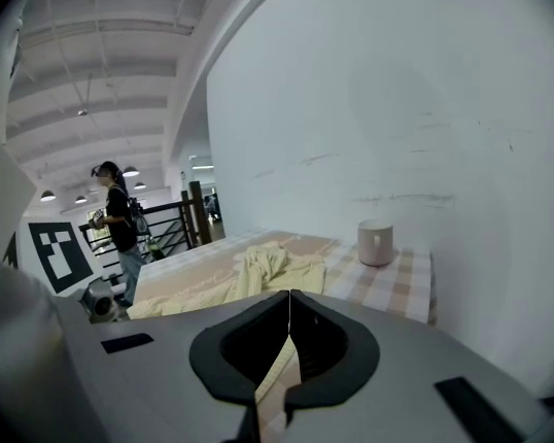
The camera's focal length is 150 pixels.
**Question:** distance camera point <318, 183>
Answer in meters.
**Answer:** 0.517

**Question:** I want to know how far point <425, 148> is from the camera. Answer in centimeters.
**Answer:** 25.3

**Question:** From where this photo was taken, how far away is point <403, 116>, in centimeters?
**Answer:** 26.8

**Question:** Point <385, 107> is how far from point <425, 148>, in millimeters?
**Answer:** 149

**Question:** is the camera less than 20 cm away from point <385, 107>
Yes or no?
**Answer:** no

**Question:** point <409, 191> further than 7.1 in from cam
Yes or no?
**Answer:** yes

